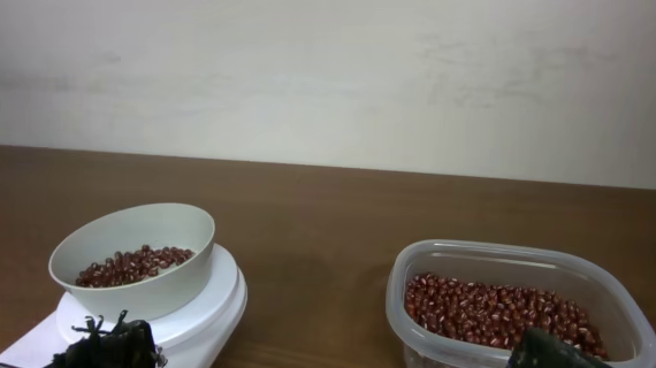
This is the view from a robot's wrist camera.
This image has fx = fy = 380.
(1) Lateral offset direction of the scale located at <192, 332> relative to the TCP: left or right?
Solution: left
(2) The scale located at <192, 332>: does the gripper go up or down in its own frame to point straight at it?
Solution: In gripper coordinates, pointing straight at the scale located at <192, 332> requires the gripper to move down.
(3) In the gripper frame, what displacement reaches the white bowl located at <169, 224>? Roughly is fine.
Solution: Move 16 centimeters left, 9 centimeters down and 24 centimeters forward.
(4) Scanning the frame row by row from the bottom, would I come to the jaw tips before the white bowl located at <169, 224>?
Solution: Yes.
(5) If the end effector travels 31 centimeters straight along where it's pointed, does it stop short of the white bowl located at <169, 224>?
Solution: No.
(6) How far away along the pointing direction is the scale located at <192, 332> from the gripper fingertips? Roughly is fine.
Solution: About 14 centimeters.
